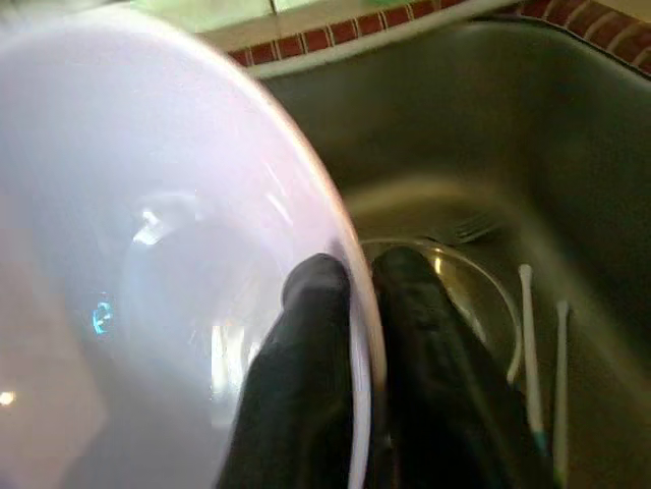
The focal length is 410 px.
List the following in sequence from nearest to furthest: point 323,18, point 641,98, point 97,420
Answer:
point 97,420, point 641,98, point 323,18

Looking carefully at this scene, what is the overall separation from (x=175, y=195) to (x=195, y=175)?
11 mm

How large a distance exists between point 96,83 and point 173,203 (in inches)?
1.47

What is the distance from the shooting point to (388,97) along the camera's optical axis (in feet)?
0.972

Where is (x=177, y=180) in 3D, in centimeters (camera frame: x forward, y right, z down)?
(12.0, -4.4, -1.7)

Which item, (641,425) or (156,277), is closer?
(156,277)

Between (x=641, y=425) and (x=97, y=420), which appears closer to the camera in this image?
(x=97, y=420)

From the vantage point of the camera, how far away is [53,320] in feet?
0.434

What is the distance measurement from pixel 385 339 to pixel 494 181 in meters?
0.290

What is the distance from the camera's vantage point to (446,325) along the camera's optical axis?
0.063 metres

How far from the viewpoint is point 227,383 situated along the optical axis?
12.0cm

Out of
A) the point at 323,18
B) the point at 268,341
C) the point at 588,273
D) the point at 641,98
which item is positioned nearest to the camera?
the point at 268,341

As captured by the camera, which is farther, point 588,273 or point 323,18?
point 323,18

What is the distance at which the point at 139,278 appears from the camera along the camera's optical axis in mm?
131

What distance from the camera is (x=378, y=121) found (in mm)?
309

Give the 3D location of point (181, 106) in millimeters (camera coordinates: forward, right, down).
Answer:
(104, -37, -34)

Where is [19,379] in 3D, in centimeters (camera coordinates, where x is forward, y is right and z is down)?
(12.8, -9.6, 4.4)

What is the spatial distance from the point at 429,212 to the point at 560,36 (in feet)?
0.501

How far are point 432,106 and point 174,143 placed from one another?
9.34 inches

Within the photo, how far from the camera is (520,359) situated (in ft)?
0.848

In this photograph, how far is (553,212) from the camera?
283mm

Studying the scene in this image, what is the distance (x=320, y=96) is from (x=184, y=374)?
0.724ft

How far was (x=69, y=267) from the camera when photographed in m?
0.131
